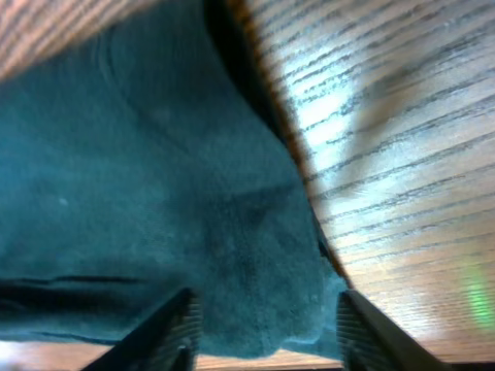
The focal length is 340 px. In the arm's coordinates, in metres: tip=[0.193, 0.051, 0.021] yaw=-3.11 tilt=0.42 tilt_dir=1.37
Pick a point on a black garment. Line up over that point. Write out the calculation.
Black garment: pixel (124, 197)
Going straight down, the gripper lands at: (275, 230)
Gap right in the picture ≈ -0.051 m
Gap up in the picture ≈ 0.008 m
Picture right, in the arm's axes = (cos(yaw), sin(yaw)) = (cos(-3.11), sin(-3.11)) = (-1.000, -0.032)
Picture up, in the arm's axes = (-sin(yaw), cos(yaw)) = (0.032, -1.000)
Move = gap right × picture right + gap up × picture up = -0.051 × (-1.000, -0.032) + 0.008 × (0.032, -1.000) = (0.051, -0.006) m
Target = tip + move = (0.193, 0.051) + (0.051, -0.006) = (0.244, 0.045) m
Distance to move = √(0.051² + (-0.006)²) = 0.051 m
Already lined up (within 0.02 m)? 0.051 ≥ 0.02, so no
